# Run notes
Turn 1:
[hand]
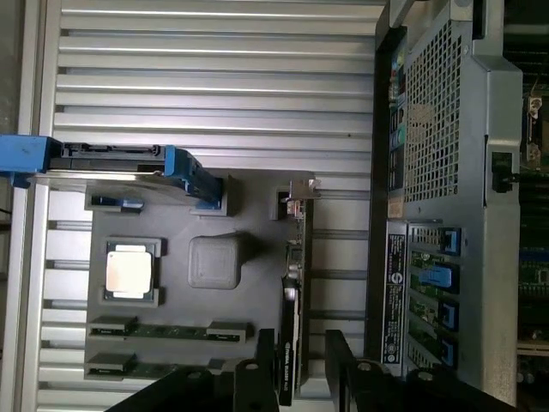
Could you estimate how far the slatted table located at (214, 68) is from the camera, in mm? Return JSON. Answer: {"estimate_mm": 346}
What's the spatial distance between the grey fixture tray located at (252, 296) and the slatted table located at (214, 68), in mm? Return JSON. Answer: {"estimate_mm": 234}
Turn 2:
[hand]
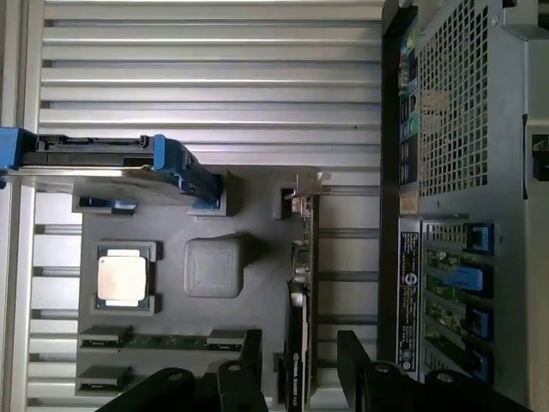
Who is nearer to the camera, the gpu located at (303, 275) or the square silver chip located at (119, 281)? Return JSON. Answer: {"estimate": "gpu"}
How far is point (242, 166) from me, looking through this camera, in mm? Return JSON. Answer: {"estimate_mm": 314}
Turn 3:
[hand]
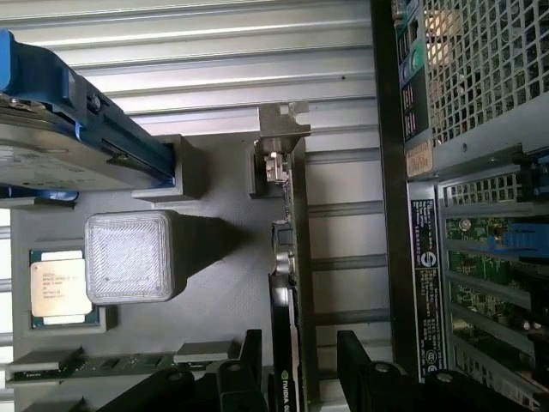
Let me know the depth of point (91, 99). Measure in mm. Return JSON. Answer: {"estimate_mm": 120}
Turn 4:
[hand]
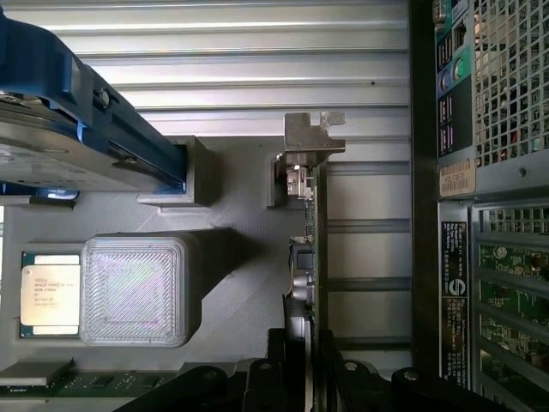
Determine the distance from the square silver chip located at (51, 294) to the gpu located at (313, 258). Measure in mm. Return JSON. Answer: {"estimate_mm": 174}
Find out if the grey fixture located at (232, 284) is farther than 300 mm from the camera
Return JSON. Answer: {"estimate": false}
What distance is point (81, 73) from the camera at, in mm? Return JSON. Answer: {"estimate_mm": 88}
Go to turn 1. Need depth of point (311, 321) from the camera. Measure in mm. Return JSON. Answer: {"estimate_mm": 332}
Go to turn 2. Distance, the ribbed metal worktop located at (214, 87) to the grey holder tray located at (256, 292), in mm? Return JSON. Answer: {"estimate_mm": 197}
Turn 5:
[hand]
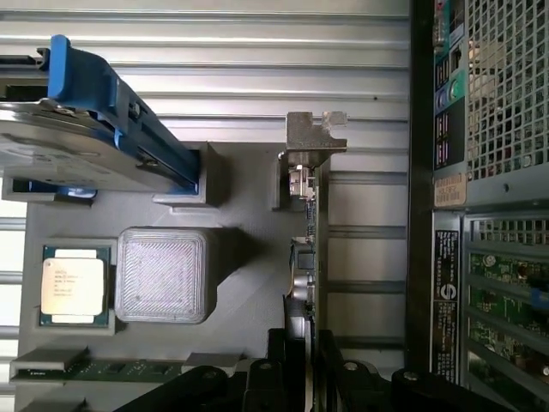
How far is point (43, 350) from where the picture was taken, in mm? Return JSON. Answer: {"estimate_mm": 229}
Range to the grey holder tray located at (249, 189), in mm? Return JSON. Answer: {"estimate_mm": 244}
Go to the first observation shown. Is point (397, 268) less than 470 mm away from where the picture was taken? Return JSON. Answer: {"estimate": true}
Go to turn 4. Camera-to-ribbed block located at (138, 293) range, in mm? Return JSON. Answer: {"estimate_mm": 83}
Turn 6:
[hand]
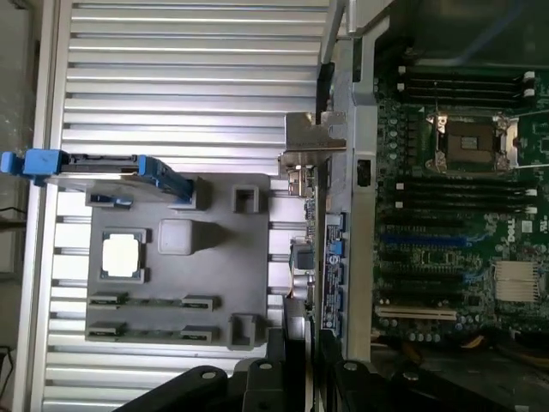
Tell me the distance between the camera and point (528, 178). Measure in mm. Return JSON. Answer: {"estimate_mm": 389}
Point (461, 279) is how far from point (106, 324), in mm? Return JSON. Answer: {"estimate_mm": 414}
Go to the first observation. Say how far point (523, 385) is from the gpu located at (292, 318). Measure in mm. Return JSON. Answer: {"estimate_mm": 226}
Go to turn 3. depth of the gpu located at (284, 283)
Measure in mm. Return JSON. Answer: {"estimate_mm": 172}
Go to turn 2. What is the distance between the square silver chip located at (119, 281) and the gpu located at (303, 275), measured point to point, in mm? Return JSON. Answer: {"estimate_mm": 165}
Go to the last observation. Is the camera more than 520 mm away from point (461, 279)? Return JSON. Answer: {"estimate": false}
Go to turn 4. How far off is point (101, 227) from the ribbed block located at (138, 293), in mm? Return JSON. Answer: {"estimate_mm": 165}
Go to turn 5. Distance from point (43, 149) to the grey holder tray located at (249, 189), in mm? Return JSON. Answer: {"estimate_mm": 135}
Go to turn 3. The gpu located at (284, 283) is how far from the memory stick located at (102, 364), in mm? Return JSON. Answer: {"estimate_mm": 150}
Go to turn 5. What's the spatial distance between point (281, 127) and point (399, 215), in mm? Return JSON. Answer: {"estimate_mm": 107}
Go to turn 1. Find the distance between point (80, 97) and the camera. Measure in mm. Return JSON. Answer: {"estimate_mm": 347}
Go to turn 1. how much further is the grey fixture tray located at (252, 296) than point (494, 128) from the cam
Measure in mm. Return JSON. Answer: {"estimate_mm": 166}
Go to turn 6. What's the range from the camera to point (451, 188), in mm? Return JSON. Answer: {"estimate_mm": 388}
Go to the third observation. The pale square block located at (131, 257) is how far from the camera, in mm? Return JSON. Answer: {"estimate_mm": 103}
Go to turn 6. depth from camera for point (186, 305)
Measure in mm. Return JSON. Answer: {"estimate_mm": 387}
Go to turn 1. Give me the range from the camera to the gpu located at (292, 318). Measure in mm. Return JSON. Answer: {"estimate_mm": 252}
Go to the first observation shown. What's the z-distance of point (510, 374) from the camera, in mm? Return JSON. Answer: {"estimate_mm": 157}
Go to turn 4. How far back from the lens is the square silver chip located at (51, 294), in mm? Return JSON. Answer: {"estimate_mm": 209}
